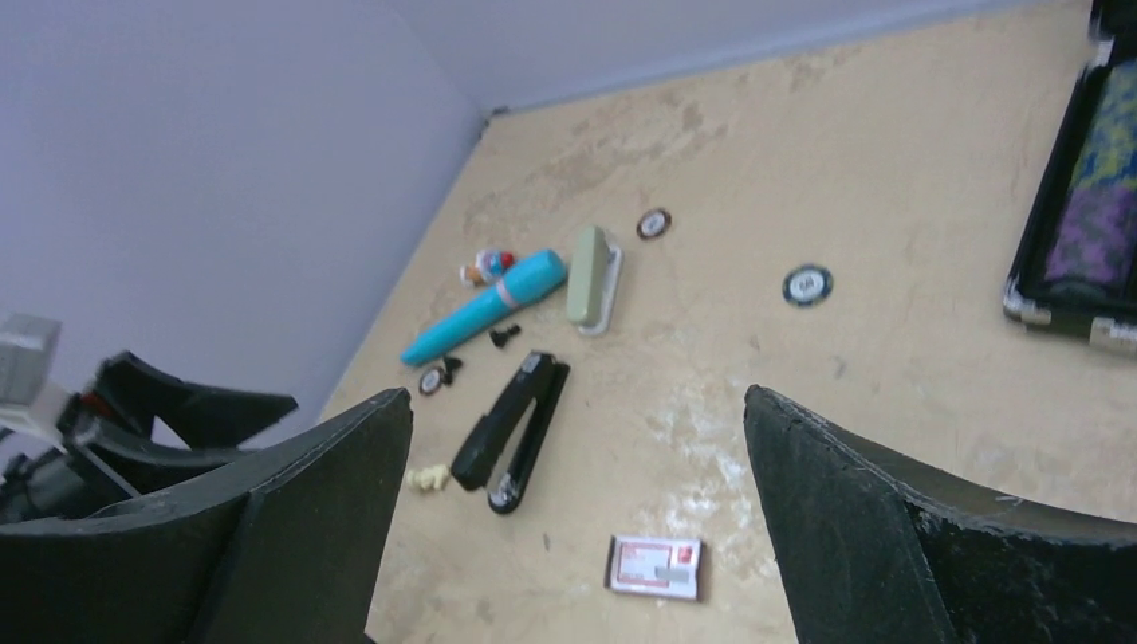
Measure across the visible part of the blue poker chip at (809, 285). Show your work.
Physical span ≈ 3.7 cm
Opposite edges: (783, 285), (831, 285)
Span in pixels = 831 - 783 = 48 px
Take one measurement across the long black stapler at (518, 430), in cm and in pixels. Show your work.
Physical span ≈ 14.2 cm
Opposite edges: (482, 487), (561, 363)
Span in pixels = √((561 - 482)² + (487 - 363)²) = 147 px
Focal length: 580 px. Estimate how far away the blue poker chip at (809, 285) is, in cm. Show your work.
Distance from the camera = focal length · physical span / span in pixels = 580 · 3.7 / 48 = 44.7 cm
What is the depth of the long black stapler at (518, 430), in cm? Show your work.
Distance from the camera = focal length · physical span / span in pixels = 580 · 14.2 / 147 = 56.0 cm
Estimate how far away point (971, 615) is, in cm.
6.3
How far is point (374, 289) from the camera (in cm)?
89.0
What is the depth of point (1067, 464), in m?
0.33
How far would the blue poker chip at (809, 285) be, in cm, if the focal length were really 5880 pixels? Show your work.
Distance from the camera = focal length · physical span / span in pixels = 5880 · 3.7 / 48 = 453.2 cm
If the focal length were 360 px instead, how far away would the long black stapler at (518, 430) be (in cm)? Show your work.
Distance from the camera = focal length · physical span / span in pixels = 360 · 14.2 / 147 = 34.8 cm
